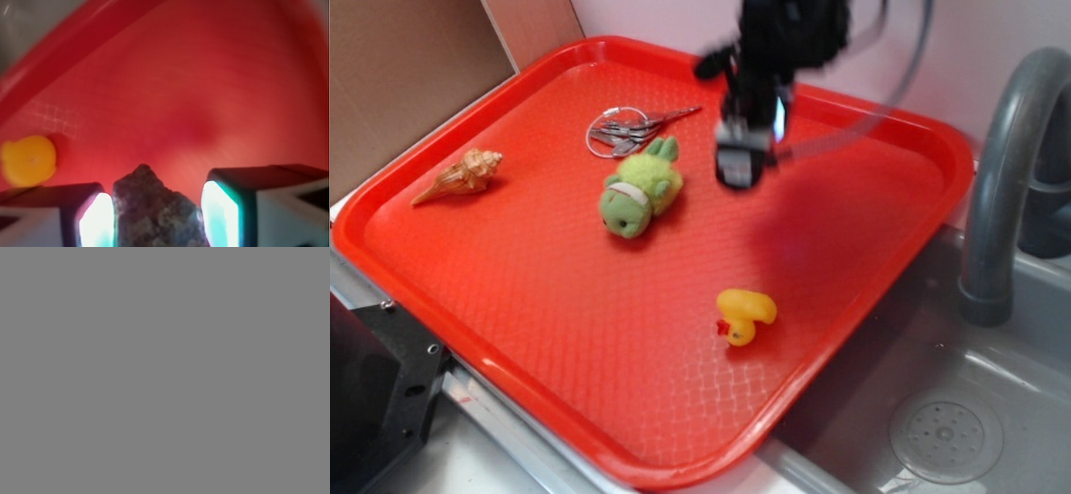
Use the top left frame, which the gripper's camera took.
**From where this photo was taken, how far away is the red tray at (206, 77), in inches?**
4 in

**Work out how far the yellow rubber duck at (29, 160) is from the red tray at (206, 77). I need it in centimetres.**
11 cm

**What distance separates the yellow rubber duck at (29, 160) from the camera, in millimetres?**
96 mm

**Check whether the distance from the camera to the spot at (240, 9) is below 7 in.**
yes

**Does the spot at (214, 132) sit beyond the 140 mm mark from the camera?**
no

